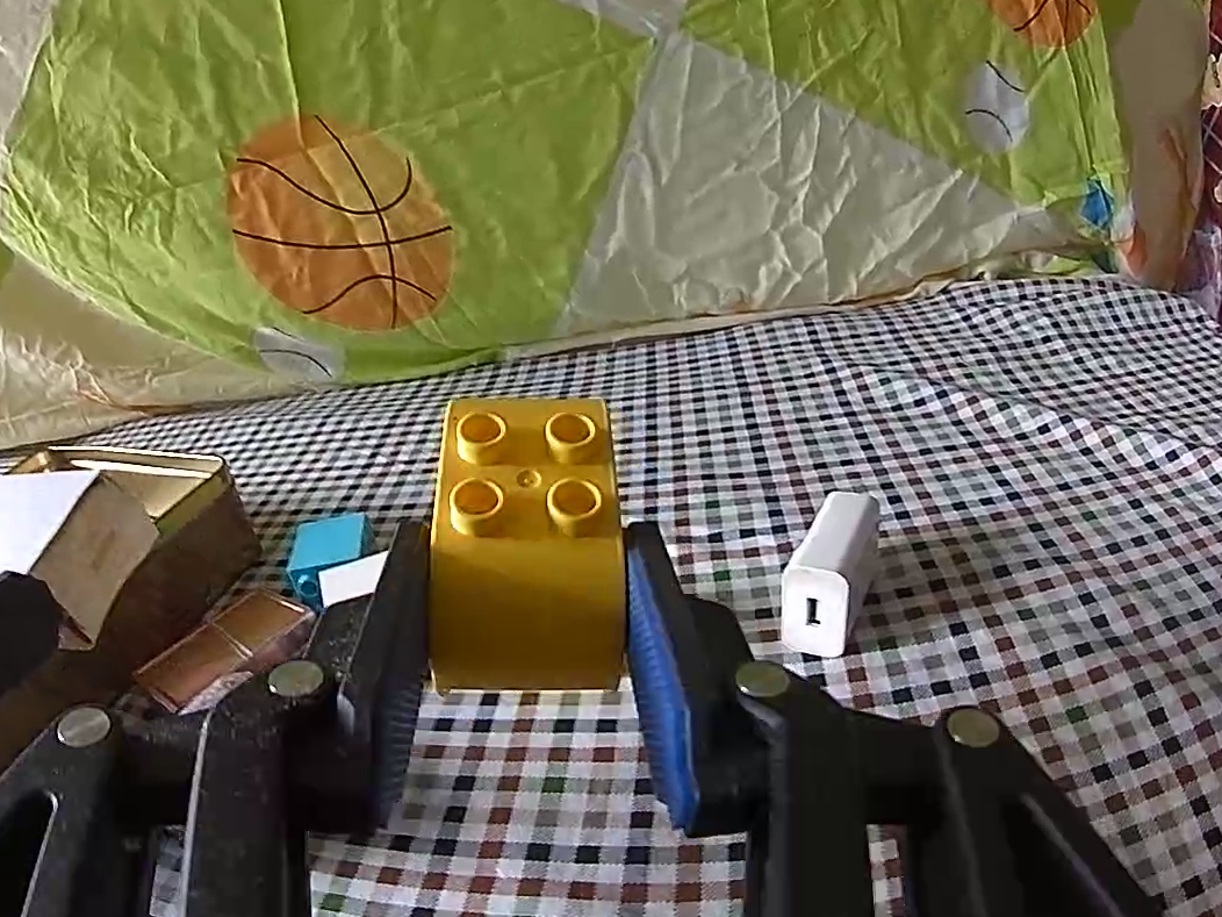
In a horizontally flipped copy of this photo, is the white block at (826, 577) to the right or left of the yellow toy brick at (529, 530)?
Left
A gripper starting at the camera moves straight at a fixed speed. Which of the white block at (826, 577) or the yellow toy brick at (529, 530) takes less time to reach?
The yellow toy brick
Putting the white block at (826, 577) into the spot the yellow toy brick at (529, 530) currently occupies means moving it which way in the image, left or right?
Left
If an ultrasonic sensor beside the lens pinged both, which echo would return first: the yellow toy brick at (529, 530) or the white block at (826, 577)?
The yellow toy brick
